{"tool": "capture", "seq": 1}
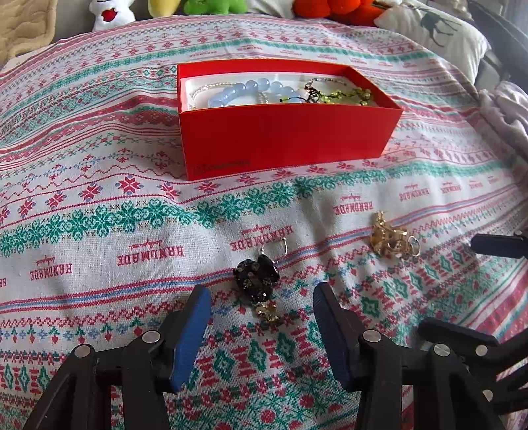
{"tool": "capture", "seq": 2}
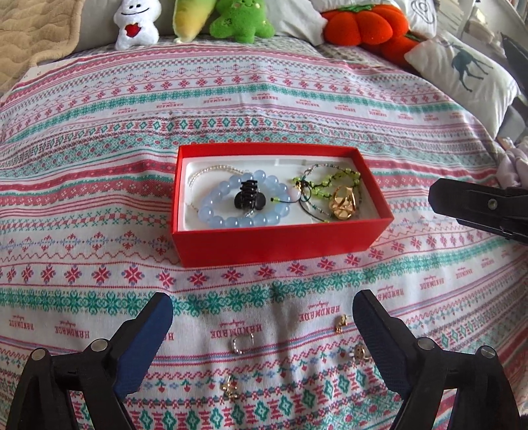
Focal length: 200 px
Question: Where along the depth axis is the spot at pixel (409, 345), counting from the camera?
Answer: It's about 6.5 cm away.

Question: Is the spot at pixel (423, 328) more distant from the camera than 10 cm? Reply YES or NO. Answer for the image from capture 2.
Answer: YES

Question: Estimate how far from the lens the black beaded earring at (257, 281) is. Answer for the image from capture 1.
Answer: Somewhere near 12.5 cm.

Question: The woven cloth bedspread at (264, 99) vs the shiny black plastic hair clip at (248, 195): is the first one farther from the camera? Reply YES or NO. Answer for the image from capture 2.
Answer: YES

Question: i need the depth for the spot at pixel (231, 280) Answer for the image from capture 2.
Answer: Maybe 19.7 cm.

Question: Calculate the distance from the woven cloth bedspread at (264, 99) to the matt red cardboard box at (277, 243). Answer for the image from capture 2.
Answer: I'd say 25.1 cm.

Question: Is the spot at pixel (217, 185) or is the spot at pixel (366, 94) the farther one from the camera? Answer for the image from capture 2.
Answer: The spot at pixel (366, 94), I'd say.

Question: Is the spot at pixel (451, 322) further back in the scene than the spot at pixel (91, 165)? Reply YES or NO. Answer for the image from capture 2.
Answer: NO

